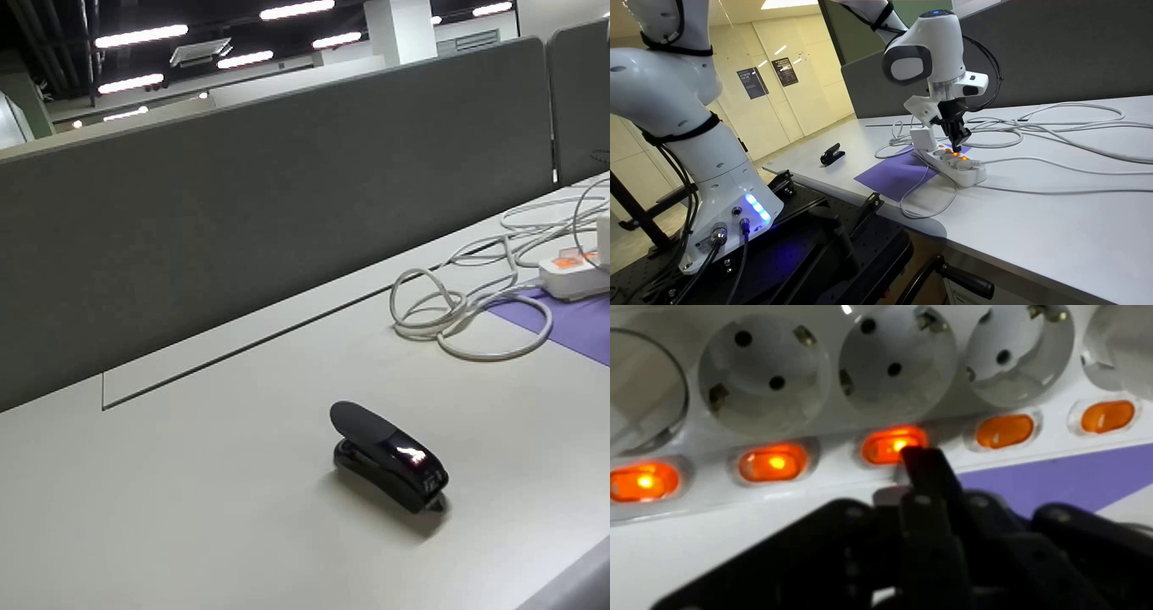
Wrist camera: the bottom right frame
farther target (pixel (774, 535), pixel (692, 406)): Pixel (692, 406)
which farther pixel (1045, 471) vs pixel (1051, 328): Pixel (1045, 471)
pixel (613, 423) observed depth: 11.7 cm
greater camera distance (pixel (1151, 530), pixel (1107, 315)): Pixel (1151, 530)
